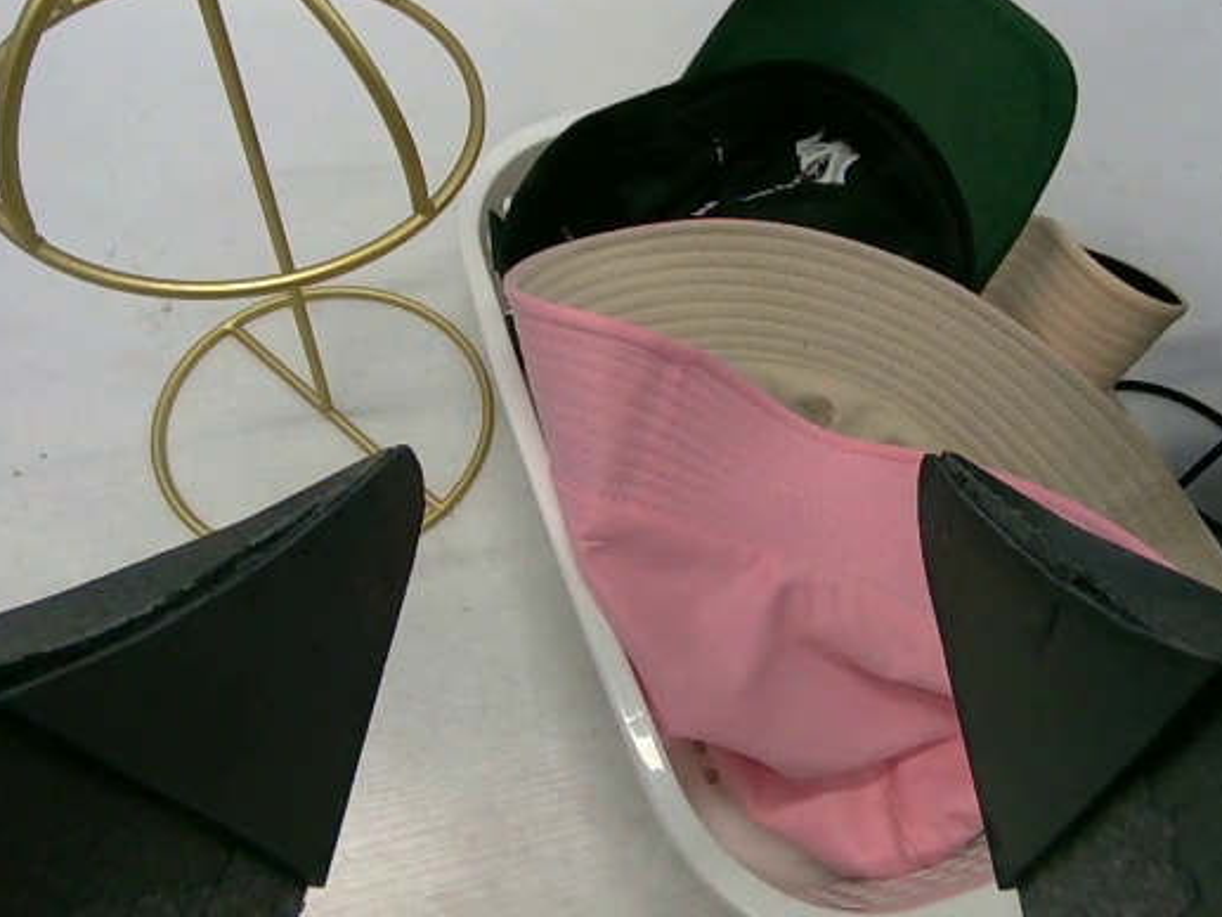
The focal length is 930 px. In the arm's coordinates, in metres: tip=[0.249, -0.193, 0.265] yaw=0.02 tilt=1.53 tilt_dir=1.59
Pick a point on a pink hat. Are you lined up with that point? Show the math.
Pink hat: at (757, 563)
Where the gripper would land, going straight down: (564, 799)
Error right in the picture ≈ 0.053 m
Error up in the picture ≈ 0.061 m
Picture right, in the arm's axes = (cos(yaw), sin(yaw)) = (cos(0.02), sin(0.02)) = (1.000, 0.020)
Picture up, in the arm's axes = (-sin(yaw), cos(yaw)) = (-0.020, 1.000)
Move = error right × picture right + error up × picture up = 0.053 × (1.000, 0.020) + 0.061 × (-0.020, 1.000) = (0.052, 0.062) m
Target = tip + move = (0.249, -0.193) + (0.052, 0.062) = (0.301, -0.131) m
Distance to move = √(0.052² + 0.062²) = 0.081 m
Lined up (within 0.02 m)? 0.081 ≥ 0.02, so no
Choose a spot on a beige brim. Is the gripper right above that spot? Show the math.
Beige brim: at (899, 339)
Where the gripper would land, going straight down: (564, 799)
Error right in the picture ≈ 0.109 m
Error up in the picture ≈ 0.158 m
Picture right, in the arm's axes = (cos(yaw), sin(yaw)) = (cos(0.02), sin(0.02)) = (1.000, 0.020)
Picture up, in the arm's axes = (-sin(yaw), cos(yaw)) = (-0.020, 1.000)
Move = error right × picture right + error up × picture up = 0.109 × (1.000, 0.020) + 0.158 × (-0.020, 1.000) = (0.106, 0.160) m
Target = tip + move = (0.249, -0.193) + (0.106, 0.160) = (0.355, -0.033) m
Distance to move = √(0.106² + 0.160²) = 0.192 m
Lined up (within 0.02 m)? 0.192 ≥ 0.02, so no
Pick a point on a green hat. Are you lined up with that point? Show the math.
Green hat: at (911, 43)
Where the gripper would land, going straight down: (564, 799)
Error right in the picture ≈ 0.117 m
Error up in the picture ≈ 0.303 m
Picture right, in the arm's axes = (cos(yaw), sin(yaw)) = (cos(0.02), sin(0.02)) = (1.000, 0.020)
Picture up, in the arm's axes = (-sin(yaw), cos(yaw)) = (-0.020, 1.000)
Move = error right × picture right + error up × picture up = 0.117 × (1.000, 0.020) + 0.303 × (-0.020, 1.000) = (0.111, 0.305) m
Target = tip + move = (0.249, -0.193) + (0.111, 0.305) = (0.360, 0.112) m
Distance to move = √(0.111² + 0.305²) = 0.325 m
Lined up (within 0.02 m)? 0.325 ≥ 0.02, so no
